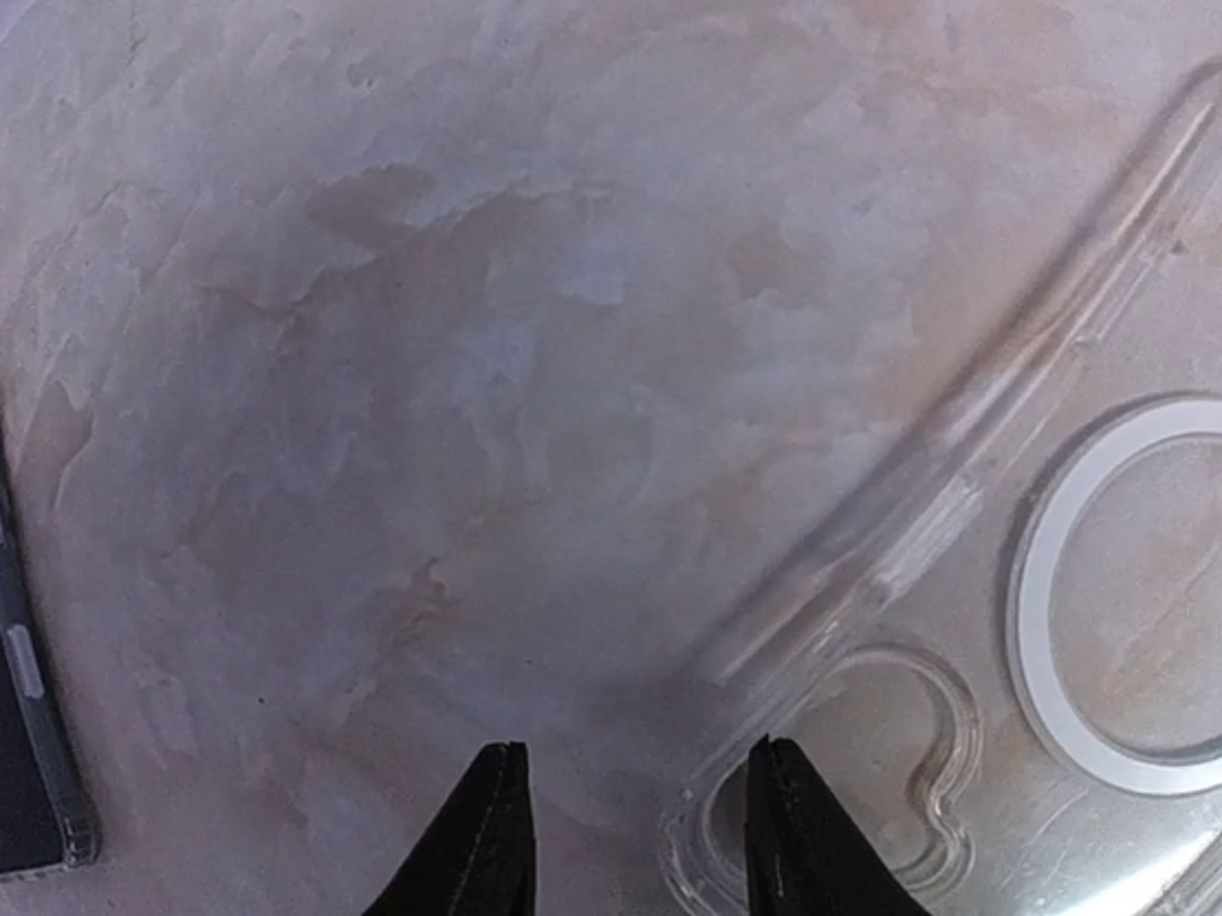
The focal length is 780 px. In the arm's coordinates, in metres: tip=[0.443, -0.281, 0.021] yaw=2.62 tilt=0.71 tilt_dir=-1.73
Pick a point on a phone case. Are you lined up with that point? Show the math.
Phone case: pixel (1157, 586)
Spot straight below the gripper: (659, 753)
Error right in the image ≈ 0.071 m
Error up in the image ≈ 0.020 m
Image right, in the arm's axes = (cos(yaw), sin(yaw)) = (cos(2.62), sin(2.62)) = (-0.867, 0.498)
Image up, in the arm's axes = (-sin(yaw), cos(yaw)) = (-0.498, -0.867)
Move = error right × image right + error up × image up = 0.071 × (-0.867, 0.498) + 0.020 × (-0.498, -0.867) = (-0.072, 0.018) m
Target = tip + move = (0.443, -0.281) + (-0.072, 0.018) = (0.371, -0.263) m
Distance to move = √((-0.072)² + 0.018²) = 0.074 m
Lined up (within 0.02 m)? 0.074 ≥ 0.02, so no
